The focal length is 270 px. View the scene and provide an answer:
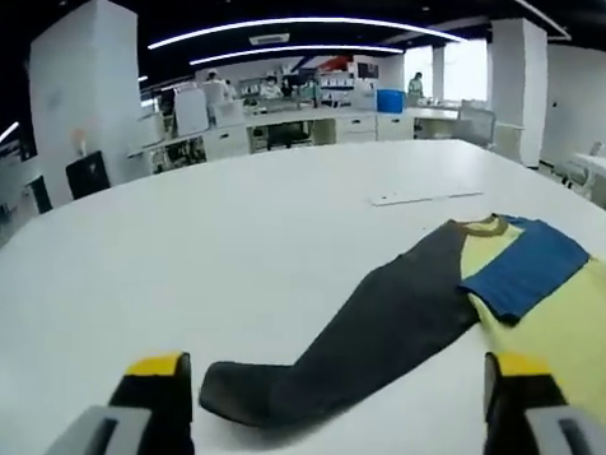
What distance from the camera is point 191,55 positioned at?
519.5 cm

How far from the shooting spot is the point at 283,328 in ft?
0.902

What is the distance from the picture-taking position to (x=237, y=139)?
2200 mm

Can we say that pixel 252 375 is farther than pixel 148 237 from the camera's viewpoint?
No

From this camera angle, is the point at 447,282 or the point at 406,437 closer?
the point at 406,437

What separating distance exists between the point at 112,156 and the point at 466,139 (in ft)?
11.276

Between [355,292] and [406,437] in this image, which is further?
[355,292]

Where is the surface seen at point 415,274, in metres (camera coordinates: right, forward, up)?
(0.144, 0.322, -0.060)

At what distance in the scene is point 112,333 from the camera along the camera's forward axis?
0.275m

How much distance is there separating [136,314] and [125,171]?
2.412m

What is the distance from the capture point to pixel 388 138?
2.446 metres

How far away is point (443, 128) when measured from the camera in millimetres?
2735

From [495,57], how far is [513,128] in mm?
1468

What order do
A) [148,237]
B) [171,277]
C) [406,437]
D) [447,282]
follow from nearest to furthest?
[406,437], [447,282], [171,277], [148,237]

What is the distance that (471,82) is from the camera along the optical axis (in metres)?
4.294

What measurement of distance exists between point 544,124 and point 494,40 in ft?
5.397

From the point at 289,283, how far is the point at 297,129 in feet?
10.574

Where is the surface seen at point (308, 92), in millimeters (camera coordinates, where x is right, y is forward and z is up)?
(56, 5345, 2933)

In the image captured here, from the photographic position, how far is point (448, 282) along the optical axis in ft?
0.979

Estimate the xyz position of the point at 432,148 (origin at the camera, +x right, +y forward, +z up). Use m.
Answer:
(0.507, 0.959, 0.326)

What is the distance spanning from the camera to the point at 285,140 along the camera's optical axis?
3298 mm

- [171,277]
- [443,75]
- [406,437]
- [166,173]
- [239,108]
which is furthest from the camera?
[443,75]

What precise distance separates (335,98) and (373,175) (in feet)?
18.208
